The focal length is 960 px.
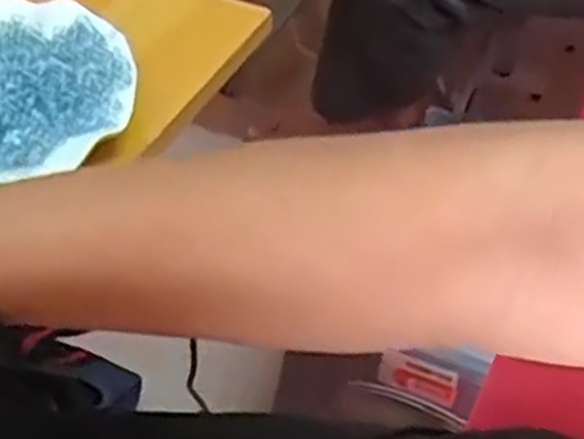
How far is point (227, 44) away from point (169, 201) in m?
0.329

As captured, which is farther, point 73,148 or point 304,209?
point 73,148

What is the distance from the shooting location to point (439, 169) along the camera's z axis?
29.4 centimetres

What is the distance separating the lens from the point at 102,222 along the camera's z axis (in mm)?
304

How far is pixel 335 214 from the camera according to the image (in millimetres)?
298

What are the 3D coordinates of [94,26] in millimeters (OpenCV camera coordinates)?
(-110, -107, 557)

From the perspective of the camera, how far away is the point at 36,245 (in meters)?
0.305

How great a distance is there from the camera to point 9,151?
0.492m

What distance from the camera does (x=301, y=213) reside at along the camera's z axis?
0.981ft

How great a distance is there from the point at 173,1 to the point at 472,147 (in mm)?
381

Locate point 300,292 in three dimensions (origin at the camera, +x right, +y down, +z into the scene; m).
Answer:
(0.003, 0.024, 0.313)

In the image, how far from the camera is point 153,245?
1.002 feet

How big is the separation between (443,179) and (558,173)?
0.114 ft

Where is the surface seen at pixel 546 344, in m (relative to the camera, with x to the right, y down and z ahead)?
(0.083, 0.041, 0.309)

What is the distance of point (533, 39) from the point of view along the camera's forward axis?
1.493 m

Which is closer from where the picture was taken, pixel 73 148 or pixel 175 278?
pixel 175 278

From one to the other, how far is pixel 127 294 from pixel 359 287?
0.246 feet

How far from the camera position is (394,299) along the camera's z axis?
310 mm

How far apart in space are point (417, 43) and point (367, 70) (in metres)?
0.067

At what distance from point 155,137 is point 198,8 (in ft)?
0.361
